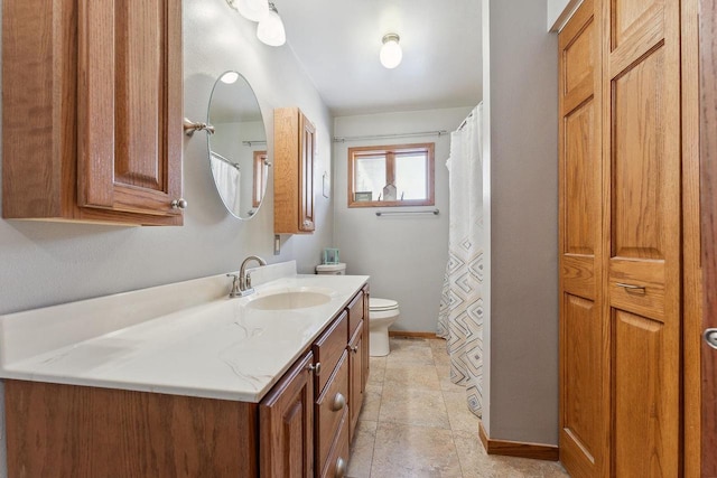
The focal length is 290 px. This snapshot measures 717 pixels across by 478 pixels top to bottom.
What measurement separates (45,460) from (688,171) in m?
1.54

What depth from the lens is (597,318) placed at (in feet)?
3.57

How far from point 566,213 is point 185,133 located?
1.65 meters

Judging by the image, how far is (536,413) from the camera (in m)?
1.38

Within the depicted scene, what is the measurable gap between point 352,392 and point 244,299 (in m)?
0.63

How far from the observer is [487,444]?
4.62 feet

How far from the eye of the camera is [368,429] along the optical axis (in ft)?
5.22

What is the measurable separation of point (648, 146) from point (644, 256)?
33cm

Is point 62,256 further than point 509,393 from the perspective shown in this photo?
No

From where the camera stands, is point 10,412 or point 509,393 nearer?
point 10,412

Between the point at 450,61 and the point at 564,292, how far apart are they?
6.41 feet

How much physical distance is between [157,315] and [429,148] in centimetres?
285

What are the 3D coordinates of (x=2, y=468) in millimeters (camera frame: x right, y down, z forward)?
(-704, 455, 575)

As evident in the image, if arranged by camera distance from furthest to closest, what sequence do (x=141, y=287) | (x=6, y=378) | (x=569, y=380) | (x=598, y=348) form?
(x=569, y=380) > (x=598, y=348) > (x=141, y=287) > (x=6, y=378)

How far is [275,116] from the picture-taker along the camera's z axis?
6.02 feet

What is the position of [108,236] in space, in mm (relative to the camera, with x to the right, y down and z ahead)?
(-696, -6, 807)

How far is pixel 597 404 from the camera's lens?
1.10m

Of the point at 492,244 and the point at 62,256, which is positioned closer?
the point at 62,256

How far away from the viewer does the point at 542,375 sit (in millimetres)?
1373

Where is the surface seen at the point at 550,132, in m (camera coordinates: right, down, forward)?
(0.91, -0.50, 1.37)

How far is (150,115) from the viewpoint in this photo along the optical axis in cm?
66

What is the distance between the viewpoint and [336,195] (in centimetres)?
327

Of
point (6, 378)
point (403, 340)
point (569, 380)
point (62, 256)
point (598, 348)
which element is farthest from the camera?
point (403, 340)
